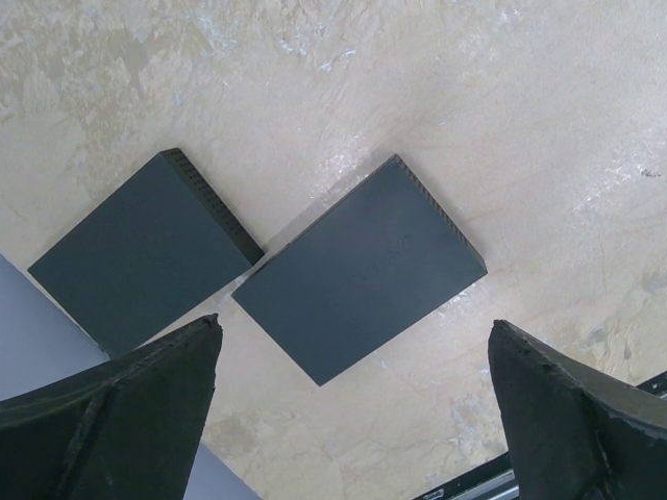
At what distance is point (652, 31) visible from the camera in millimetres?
246

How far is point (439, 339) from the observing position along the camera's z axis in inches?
13.53

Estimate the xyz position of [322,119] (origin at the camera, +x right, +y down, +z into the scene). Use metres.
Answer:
(-0.007, -0.089, 0.307)

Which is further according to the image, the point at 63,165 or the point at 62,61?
the point at 63,165

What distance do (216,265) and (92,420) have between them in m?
0.26

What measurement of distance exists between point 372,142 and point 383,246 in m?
0.07

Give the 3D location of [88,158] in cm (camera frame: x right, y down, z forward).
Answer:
(-18.4, -6.9, 35.6)

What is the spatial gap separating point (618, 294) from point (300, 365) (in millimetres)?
241

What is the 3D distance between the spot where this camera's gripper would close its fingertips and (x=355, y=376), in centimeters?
23.8

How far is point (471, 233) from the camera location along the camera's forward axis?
0.31 m

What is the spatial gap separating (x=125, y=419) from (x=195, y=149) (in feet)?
0.89

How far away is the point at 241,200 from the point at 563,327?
0.26 metres

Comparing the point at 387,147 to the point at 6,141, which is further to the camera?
the point at 6,141

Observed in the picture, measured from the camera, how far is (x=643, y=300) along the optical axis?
0.30 m

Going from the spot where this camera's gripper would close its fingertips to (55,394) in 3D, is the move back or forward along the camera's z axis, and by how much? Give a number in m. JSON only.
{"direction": "back", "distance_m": 0.060}

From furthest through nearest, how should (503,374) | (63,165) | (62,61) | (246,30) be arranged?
(63,165) → (62,61) → (246,30) → (503,374)

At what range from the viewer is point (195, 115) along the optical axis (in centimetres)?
32.6

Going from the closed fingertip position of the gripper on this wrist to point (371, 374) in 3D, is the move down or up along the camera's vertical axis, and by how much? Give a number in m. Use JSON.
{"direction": "down", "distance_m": 0.077}

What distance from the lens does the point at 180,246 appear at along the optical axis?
0.33 meters

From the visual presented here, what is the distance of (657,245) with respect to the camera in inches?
11.17

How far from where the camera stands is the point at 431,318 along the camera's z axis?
13.34 inches

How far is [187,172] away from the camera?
0.33 m

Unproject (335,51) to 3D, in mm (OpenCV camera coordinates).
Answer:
(2, -128, 291)

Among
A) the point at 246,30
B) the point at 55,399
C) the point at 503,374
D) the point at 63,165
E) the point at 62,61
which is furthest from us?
the point at 63,165

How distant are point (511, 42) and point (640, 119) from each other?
95mm

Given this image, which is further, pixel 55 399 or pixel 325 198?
pixel 325 198

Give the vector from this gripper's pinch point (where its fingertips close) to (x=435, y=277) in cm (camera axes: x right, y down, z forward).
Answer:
(6.2, -0.7, 15.2)
